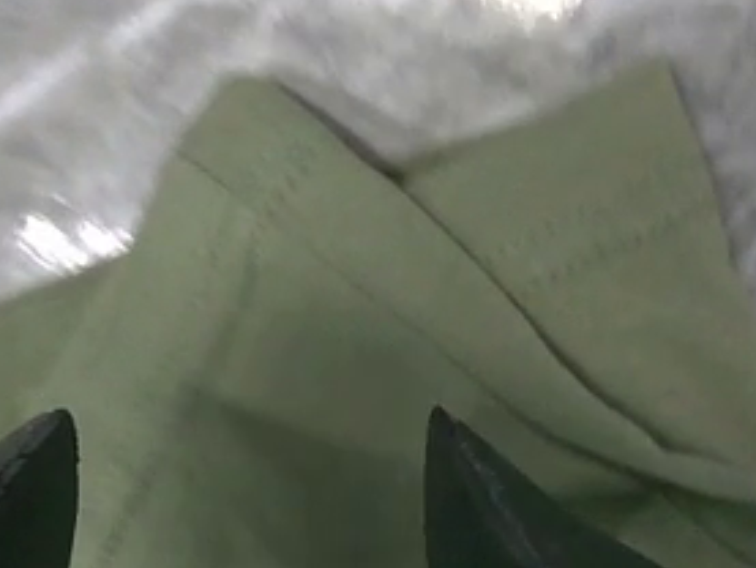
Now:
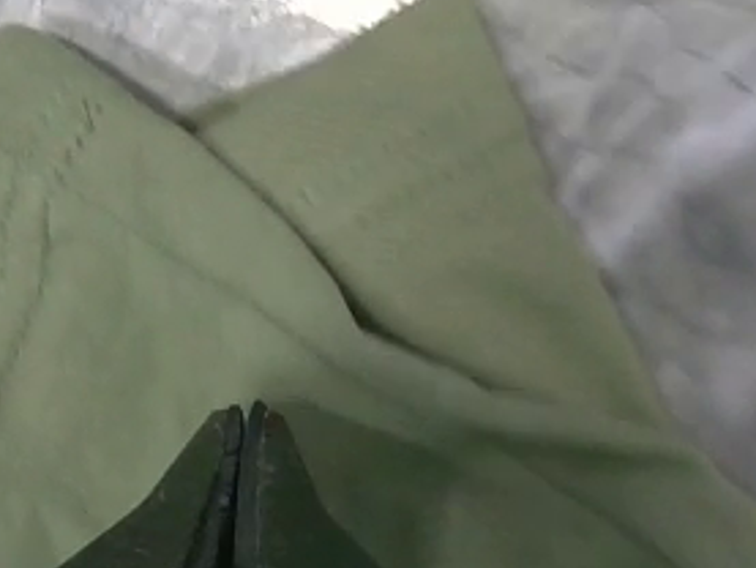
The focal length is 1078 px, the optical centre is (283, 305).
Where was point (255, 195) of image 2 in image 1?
[452, 239]
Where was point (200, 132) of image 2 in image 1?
[405, 182]
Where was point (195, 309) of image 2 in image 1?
[386, 338]
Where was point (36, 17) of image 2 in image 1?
[261, 62]
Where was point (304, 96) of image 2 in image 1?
[506, 151]
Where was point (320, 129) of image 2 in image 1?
[519, 183]
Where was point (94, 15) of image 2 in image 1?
[314, 62]
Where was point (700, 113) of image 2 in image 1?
out of view
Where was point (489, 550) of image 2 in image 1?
out of view
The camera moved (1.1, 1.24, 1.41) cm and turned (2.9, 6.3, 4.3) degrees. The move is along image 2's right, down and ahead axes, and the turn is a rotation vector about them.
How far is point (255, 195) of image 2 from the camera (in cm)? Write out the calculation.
In image 1: (452, 239)
Lens distortion: small
Corrected for the turn = (452, 239) rotated by (-2.9, -6.3, -4.3) degrees = (329, 286)
Parallax in y = 286 - 195 = 91 px
Pixels from centre = 286 - 305 = -19 px
Depth = (focal length × move down - pixels from centre × move ahead) / parallax = (1078 × 1.24 - (-19) × 1.41) / 91 = (1336.72 - (-26.79)) / 91 = 1363.51 / 91 = 15.0 cm
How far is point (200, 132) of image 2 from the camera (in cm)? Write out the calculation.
In image 1: (405, 182)
Lens distortion: small
Corrected for the turn = (405, 182) rotated by (-2.9, -6.3, -4.3) degrees = (278, 233)
Parallax in y = 233 - 132 = 101 px
Pixels from centre = 233 - 305 = -72 px
Depth = (focal length × move down - pixels from centre × move ahead) / parallax = (1078 × 1.24 - (-72) × 1.41) / 101 = (1336.72 - (-101.52)) / 101 = 1438.24 / 101 = 14.2 cm
